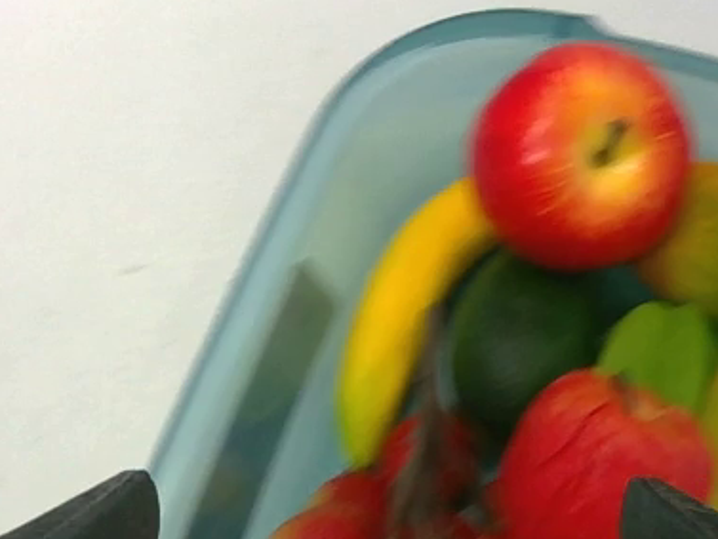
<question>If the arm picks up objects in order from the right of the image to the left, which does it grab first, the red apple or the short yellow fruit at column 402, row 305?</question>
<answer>the red apple</answer>
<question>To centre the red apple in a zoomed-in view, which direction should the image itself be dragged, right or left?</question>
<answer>left</answer>
